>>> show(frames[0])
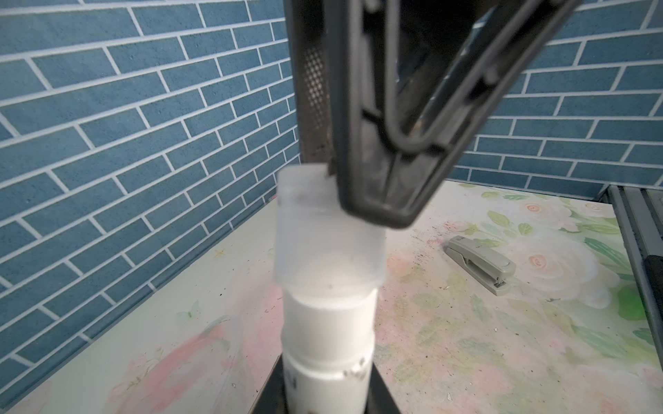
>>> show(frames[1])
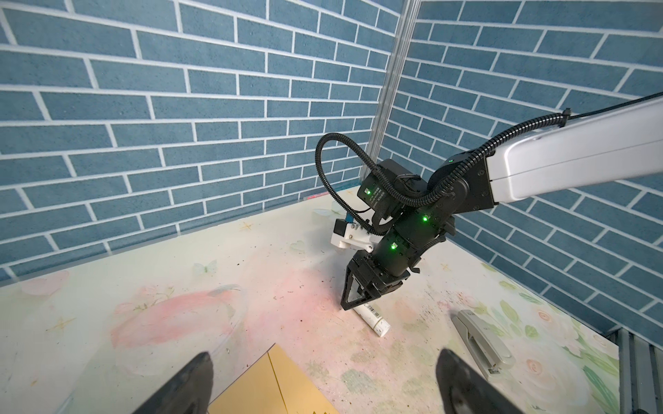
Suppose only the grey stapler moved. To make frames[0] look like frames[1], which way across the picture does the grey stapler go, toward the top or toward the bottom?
toward the bottom
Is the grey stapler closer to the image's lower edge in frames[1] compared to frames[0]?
yes
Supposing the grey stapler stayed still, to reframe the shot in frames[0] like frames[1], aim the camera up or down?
up
